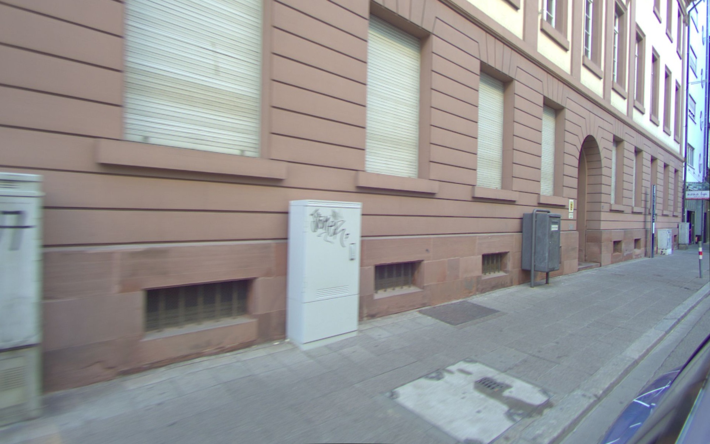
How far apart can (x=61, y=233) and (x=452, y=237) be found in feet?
16.3

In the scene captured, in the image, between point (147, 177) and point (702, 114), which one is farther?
point (702, 114)

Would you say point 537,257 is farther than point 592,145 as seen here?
No

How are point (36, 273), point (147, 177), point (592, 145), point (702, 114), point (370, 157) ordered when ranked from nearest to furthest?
point (36, 273) → point (147, 177) → point (370, 157) → point (592, 145) → point (702, 114)

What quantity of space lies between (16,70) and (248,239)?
2.12 meters

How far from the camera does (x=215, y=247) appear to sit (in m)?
3.47

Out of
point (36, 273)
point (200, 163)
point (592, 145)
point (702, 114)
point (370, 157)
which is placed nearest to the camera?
point (36, 273)

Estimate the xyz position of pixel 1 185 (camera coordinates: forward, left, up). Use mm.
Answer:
(2259, 2147, 191)

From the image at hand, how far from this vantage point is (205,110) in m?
3.66

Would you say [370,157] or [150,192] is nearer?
[150,192]

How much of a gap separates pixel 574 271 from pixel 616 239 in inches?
176

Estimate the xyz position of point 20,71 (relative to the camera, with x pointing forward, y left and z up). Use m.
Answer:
(2.59, 2.33, 0.99)

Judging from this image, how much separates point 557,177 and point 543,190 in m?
1.37

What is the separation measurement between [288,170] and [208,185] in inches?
35.1

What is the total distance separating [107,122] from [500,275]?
6.53m

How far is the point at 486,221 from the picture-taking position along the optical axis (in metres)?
6.69

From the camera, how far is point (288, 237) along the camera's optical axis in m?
4.00

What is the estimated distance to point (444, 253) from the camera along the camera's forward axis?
229 inches

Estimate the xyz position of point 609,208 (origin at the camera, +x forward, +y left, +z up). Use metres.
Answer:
(11.43, -8.07, 0.29)

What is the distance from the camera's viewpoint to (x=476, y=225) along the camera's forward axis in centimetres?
647

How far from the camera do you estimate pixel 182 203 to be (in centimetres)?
331

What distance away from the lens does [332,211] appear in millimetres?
3922

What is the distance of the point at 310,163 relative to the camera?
4.17m
